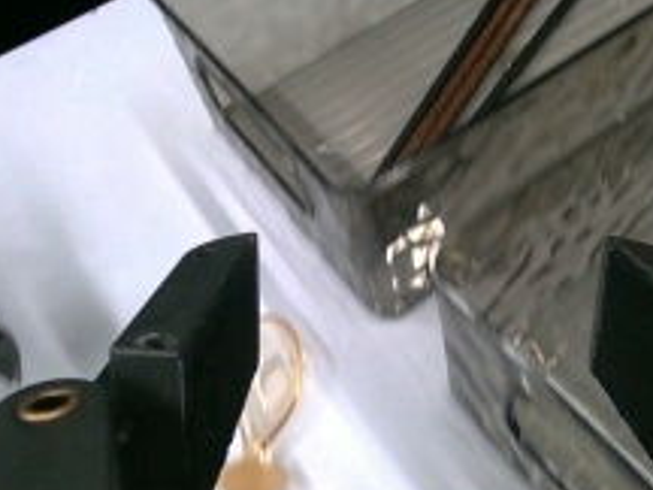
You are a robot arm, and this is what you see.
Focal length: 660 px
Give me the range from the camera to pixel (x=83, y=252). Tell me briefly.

Depth: 29.9 cm.

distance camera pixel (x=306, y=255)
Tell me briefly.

27.2 cm.

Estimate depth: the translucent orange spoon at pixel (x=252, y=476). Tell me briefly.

21.3 cm.

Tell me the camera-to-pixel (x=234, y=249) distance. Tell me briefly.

Estimated at 9.7 cm.

